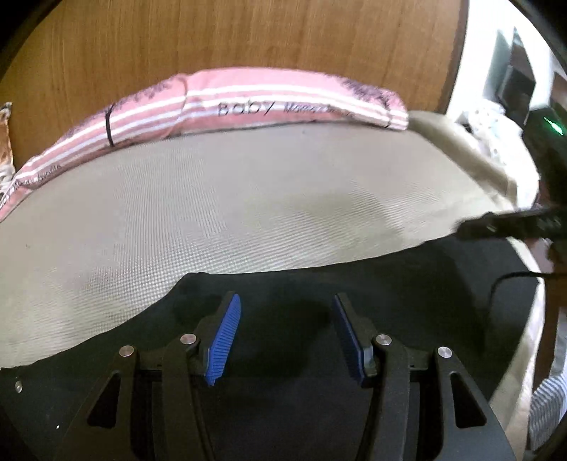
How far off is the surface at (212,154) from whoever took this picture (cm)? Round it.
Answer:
28 cm
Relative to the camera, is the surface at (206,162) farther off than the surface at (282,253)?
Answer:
yes
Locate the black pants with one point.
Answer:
(390,301)
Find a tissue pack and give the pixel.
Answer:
not visible
